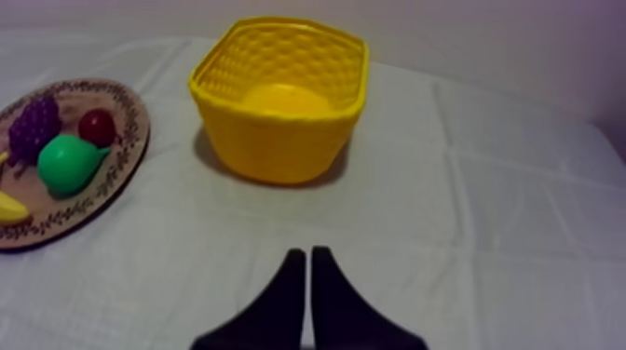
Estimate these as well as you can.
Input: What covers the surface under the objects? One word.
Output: Cloth
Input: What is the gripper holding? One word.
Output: Nothing
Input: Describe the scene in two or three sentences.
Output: A yellow basket with a woven-look pattern sits on a surface covered with a white cloth. To its left, partly out of view, is a round brown plate with a decorated rim holding what look like toy fruits in purple, red, green and yellow. Two dark gripper fingers reach in from the bottom of the view.
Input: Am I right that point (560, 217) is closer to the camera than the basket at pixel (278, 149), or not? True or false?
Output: False
